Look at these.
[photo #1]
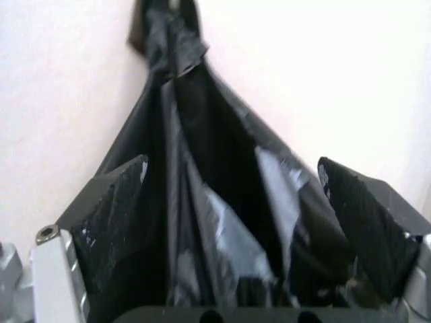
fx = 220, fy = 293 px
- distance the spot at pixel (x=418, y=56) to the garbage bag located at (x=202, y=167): 0.62 metres
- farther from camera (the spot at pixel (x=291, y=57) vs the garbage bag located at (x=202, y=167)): The spot at pixel (x=291, y=57)
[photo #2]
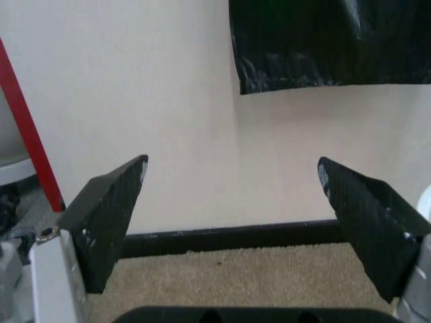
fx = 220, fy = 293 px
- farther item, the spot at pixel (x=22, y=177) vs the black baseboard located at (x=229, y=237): The spot at pixel (x=22, y=177)
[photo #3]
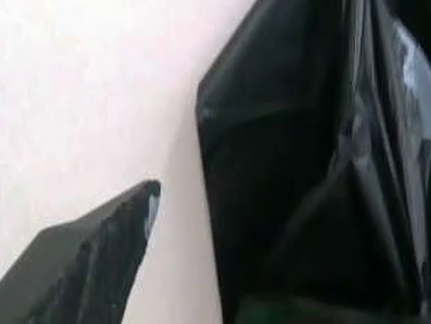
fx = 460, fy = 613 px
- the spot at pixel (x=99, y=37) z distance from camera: 0.34 metres
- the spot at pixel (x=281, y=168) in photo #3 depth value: 0.35 metres
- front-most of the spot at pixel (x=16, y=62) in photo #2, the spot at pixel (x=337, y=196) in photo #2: The spot at pixel (x=337, y=196) in photo #2
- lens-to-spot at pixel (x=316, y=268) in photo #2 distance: 0.49 metres
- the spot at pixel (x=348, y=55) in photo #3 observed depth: 0.32 metres
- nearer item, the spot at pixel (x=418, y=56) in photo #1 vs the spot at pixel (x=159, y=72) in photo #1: The spot at pixel (x=159, y=72) in photo #1
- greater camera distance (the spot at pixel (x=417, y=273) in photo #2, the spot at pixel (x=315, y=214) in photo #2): The spot at pixel (x=315, y=214) in photo #2
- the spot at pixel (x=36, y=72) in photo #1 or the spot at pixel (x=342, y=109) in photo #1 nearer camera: The spot at pixel (x=36, y=72) in photo #1
